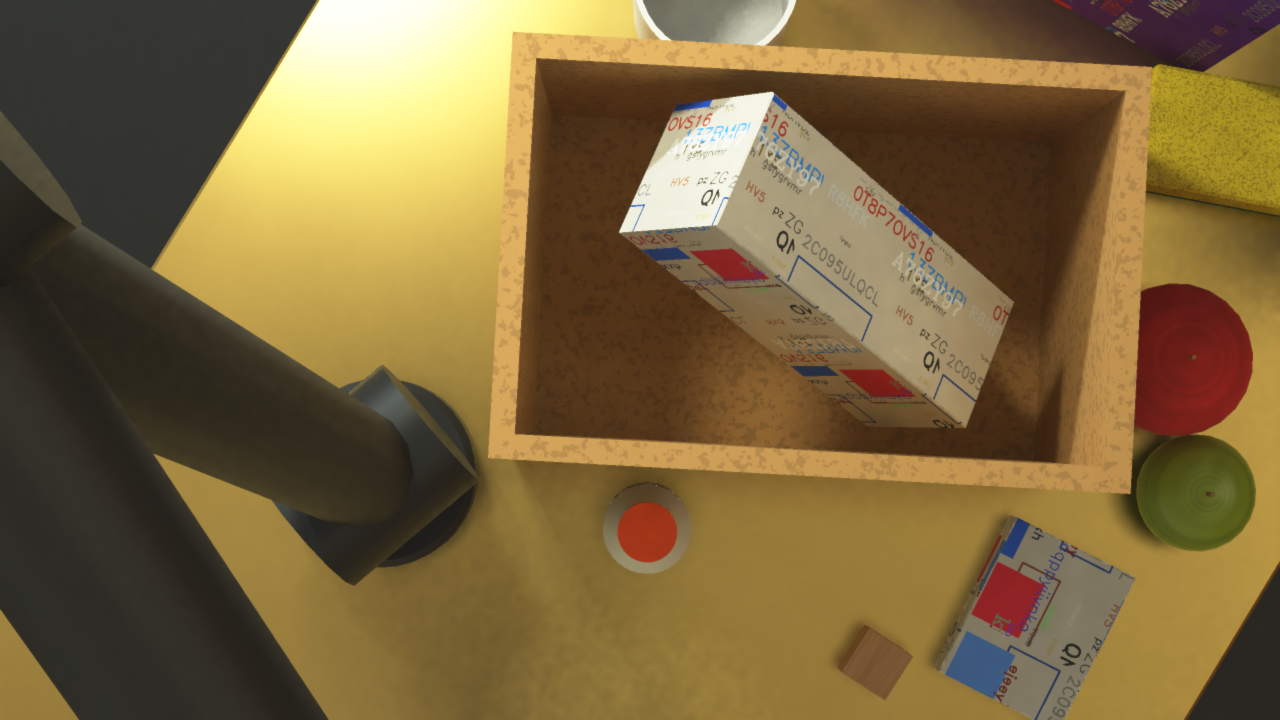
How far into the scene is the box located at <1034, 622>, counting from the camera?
4.5 ft
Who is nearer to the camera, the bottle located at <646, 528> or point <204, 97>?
the bottle located at <646, 528>
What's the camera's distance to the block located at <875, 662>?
4.5 ft
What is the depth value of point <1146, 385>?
4.4 ft
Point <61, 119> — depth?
7.1 ft
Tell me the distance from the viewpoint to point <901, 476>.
3.9 ft
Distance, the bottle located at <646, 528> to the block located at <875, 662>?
0.6 ft
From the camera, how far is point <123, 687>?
2.3 ft
